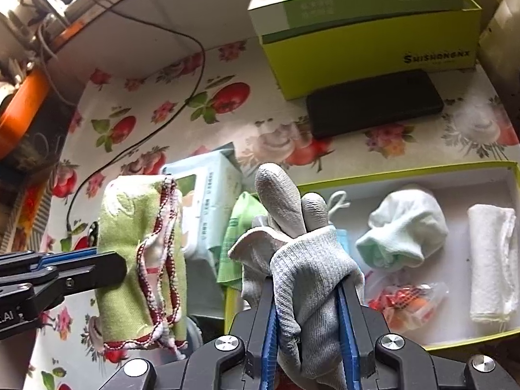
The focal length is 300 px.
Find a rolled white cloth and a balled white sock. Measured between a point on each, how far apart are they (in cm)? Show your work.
Rolled white cloth: pixel (491, 266), depth ≈ 20.8 cm
Balled white sock: pixel (404, 235), depth ≈ 22.6 cm
Difference across the image ≈ 8.0 cm
Depth difference = 22.6 - 20.8 = 1.8 cm
Distance = √(difference across the image² + depth difference²) = √(8.0² + 1.8²) = 8.2 cm
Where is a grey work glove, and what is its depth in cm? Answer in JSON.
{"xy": [306, 266], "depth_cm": 10.5}
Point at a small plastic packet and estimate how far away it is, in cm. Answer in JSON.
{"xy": [404, 298], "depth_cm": 21.2}
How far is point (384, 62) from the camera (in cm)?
34.0
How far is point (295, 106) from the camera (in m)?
0.385
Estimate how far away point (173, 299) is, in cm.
16.1
